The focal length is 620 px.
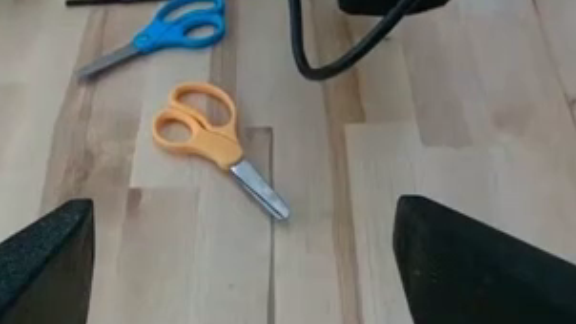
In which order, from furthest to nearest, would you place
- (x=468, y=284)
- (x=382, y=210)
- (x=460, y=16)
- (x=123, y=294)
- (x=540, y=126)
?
1. (x=460, y=16)
2. (x=540, y=126)
3. (x=382, y=210)
4. (x=123, y=294)
5. (x=468, y=284)

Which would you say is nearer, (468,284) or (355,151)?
(468,284)

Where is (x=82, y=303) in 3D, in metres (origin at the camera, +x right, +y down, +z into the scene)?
(-0.032, 0.022, 0.095)

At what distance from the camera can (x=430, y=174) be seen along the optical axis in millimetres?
369

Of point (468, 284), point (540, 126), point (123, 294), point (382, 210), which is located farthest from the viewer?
point (540, 126)

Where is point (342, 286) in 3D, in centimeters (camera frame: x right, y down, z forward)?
(2.6, 6.3, 33.0)

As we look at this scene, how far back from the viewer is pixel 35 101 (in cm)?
41.1

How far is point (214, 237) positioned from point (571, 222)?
0.613 ft

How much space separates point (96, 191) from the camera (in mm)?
367

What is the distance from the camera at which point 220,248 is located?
1.126 feet

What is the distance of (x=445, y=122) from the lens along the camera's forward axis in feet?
1.281

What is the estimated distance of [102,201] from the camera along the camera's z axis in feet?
1.189

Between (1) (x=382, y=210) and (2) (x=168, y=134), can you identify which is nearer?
(1) (x=382, y=210)

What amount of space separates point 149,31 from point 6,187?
15.2 centimetres

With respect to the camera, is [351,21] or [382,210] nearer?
[382,210]

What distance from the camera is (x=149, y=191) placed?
366 millimetres

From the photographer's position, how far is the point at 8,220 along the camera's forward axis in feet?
1.169

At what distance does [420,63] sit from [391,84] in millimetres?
26

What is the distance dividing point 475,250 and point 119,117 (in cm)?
34.4

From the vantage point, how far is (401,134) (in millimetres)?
387

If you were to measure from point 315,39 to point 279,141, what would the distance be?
3.69 inches

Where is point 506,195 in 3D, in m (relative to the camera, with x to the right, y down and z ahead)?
(0.116, 0.017, 0.360)

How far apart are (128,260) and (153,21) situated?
191 mm
